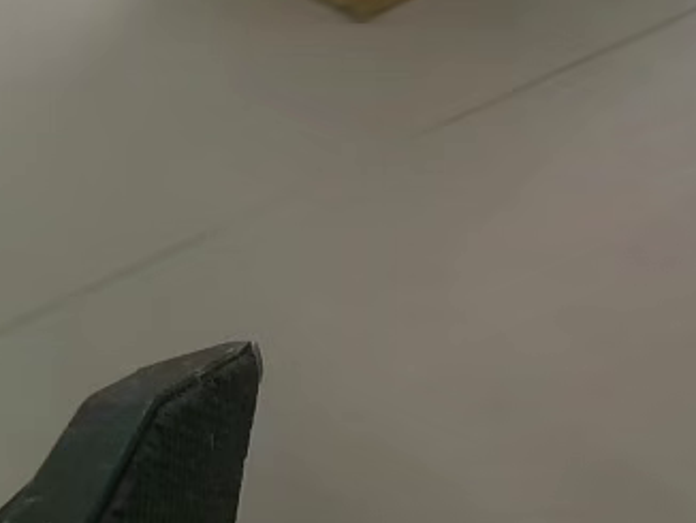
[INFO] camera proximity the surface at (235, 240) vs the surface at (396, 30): The surface at (235, 240)
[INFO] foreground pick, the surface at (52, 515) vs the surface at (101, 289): The surface at (52, 515)
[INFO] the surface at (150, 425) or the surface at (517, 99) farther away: The surface at (517, 99)
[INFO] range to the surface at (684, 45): 0.299 m
